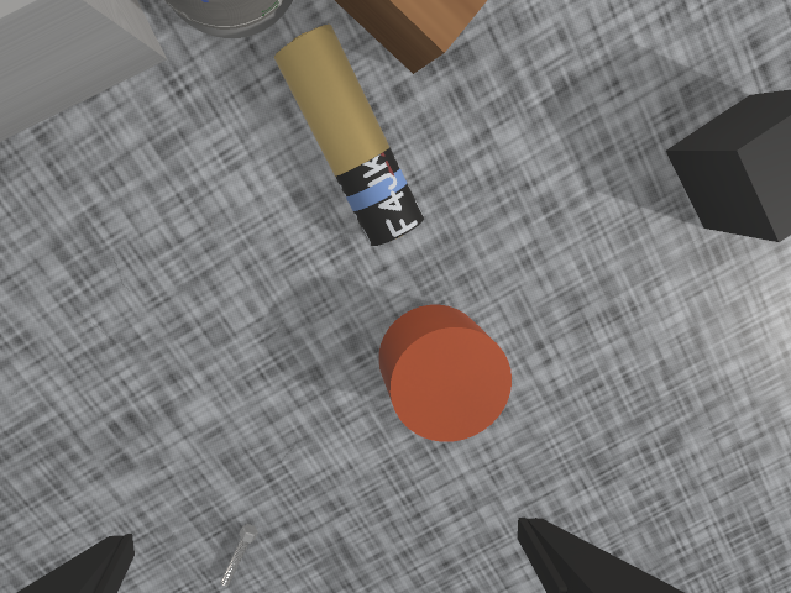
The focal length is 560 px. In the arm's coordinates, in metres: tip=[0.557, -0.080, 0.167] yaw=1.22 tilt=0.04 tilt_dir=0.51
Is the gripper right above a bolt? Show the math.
Bolt: pixel (246, 539)
Where the gripper would land: (310, 314)
Gap right in the picture ≈ -0.030 m
Gap up in the picture ≈ -0.093 m
Picture right, in the arm's axes = (cos(yaw), sin(yaw)) = (cos(1.22), sin(1.22)) = (0.344, 0.939)
Picture up, in the arm's axes = (-sin(yaw), cos(yaw)) = (-0.939, 0.344)
Move = gap right × picture right + gap up × picture up = -0.030 × (0.344, 0.939) + (-0.093) × (-0.939, 0.344) = (0.077, -0.060) m
New position = tip + move = (0.557, -0.080) + (0.077, -0.060) = (0.634, -0.140) m
Length of the move = √(0.077² + (-0.060)²) = 0.098 m
Lined up (within 0.02 m)? 0.098 ≥ 0.02, so no
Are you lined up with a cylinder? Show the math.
Cylinder: pixel (444, 373)
Where the gripper would land: (310, 314)
Gap right in the picture ≈ 0.045 m
Gap up in the picture ≈ -0.015 m
Picture right, in the arm's axes = (cos(yaw), sin(yaw)) = (cos(1.22), sin(1.22)) = (0.344, 0.939)
Picture up, in the arm's axes = (-sin(yaw), cos(yaw)) = (-0.939, 0.344)
Move = gap right × picture right + gap up × picture up = 0.045 × (0.344, 0.939) + (-0.015) × (-0.939, 0.344) = (0.030, 0.037) m
New position = tip + move = (0.557, -0.080) + (0.030, 0.037) = (0.587, -0.043) m
Length of the move = √(0.030² + 0.037²) = 0.048 m
Lined up (within 0.02 m)? 0.048 ≥ 0.02, so no
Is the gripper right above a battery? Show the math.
Battery: pixel (349, 135)
Where the gripper would land: (310, 314)
Gap right in the picture ≈ 0.015 m
Gap up in the picture ≈ 0.065 m
Picture right, in the arm's axes = (cos(yaw), sin(yaw)) = (cos(1.22), sin(1.22)) = (0.344, 0.939)
Picture up, in the arm's axes = (-sin(yaw), cos(yaw)) = (-0.939, 0.344)
Move = gap right × picture right + gap up × picture up = 0.015 × (0.344, 0.939) + 0.065 × (-0.939, 0.344) = (-0.056, 0.036) m
New position = tip + move = (0.557, -0.080) + (-0.056, 0.036) = (0.501, -0.044) m
Length of the move = √((-0.056)² + 0.036²) = 0.067 m
Lined up (within 0.02 m)? 0.067 ≥ 0.02, so no
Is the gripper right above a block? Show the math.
Block: pixel (771, 162)
Where the gripper would land: (310, 314)
Gap right in the picture ≈ 0.146 m
Gap up in the picture ≈ 0.053 m
Picture right, in the arm's axes = (cos(yaw), sin(yaw)) = (cos(1.22), sin(1.22)) = (0.344, 0.939)
Picture up, in the arm's axes = (-sin(yaw), cos(yaw)) = (-0.939, 0.344)
Move = gap right × picture right + gap up × picture up = 0.146 × (0.344, 0.939) + 0.053 × (-0.939, 0.344) = (0.000, 0.155) m
New position = tip + move = (0.557, -0.080) + (0.000, 0.155) = (0.557, 0.075) m
Length of the move = √(0.000² + 0.155²) = 0.155 m
Lined up (within 0.02 m)? 0.155 ≥ 0.02, so no
